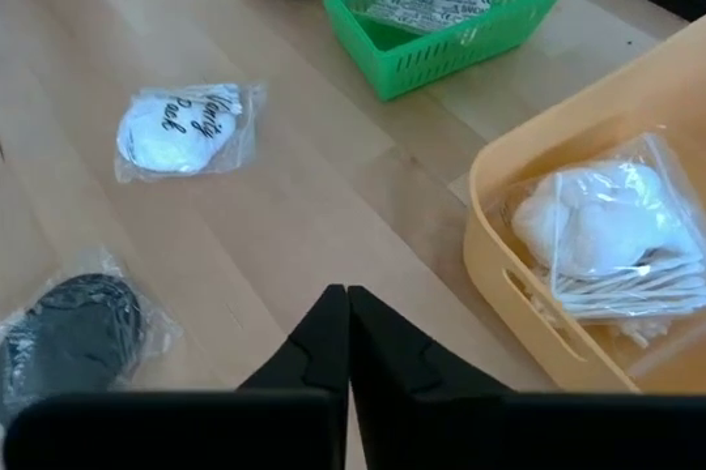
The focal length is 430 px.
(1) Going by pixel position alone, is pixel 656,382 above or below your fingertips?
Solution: Pixel 656,382 appears below the fingertips in the photo.
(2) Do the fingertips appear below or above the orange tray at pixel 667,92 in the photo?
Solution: In the photo, the fingertips are below the orange tray at pixel 667,92.
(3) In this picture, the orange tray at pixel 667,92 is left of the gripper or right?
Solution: Right, as far as I can tell.
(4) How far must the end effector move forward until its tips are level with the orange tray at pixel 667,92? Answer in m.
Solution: It's 0.171 m.
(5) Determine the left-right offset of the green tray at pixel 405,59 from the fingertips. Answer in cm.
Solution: Something like 5.2 cm to the right.
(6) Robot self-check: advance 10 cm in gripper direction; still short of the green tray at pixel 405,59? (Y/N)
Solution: Y.
